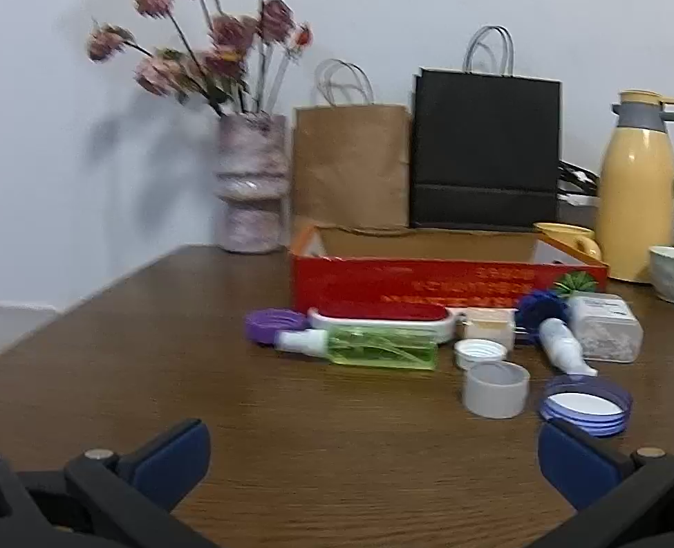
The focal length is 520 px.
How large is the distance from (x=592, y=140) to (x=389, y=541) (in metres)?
0.918

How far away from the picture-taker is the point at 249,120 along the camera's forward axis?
82.2 centimetres

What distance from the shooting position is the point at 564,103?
89.1 centimetres

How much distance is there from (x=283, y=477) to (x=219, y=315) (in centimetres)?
30.5

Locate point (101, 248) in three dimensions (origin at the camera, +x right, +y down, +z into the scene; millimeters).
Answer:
(-503, -57, 1024)

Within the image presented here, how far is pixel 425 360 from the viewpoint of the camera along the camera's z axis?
0.405 m

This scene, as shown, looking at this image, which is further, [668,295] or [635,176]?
[635,176]

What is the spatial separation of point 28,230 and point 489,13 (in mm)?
1076

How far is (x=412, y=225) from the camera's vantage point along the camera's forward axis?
2.825 ft

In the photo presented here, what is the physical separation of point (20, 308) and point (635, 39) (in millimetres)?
1482

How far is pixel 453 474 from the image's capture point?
0.268 metres

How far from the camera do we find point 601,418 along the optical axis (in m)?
0.294

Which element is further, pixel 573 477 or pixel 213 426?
pixel 213 426

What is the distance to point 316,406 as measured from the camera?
1.151 feet

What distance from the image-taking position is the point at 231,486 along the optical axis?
257mm

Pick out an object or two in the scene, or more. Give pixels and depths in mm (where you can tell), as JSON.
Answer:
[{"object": "white cap", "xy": [480, 353]}, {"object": "purple-rimmed lid", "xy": [587, 405], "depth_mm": 308}, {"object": "red open box", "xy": [448, 277], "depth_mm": 494}, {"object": "green spray bottle", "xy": [372, 350], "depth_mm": 407}, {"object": "grey cup", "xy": [495, 388], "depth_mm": 324}, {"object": "white bottle", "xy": [566, 346], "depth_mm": 395}]

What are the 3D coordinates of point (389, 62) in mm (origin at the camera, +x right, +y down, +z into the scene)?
(92, -393, 902)

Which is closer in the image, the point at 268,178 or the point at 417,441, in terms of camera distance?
the point at 417,441
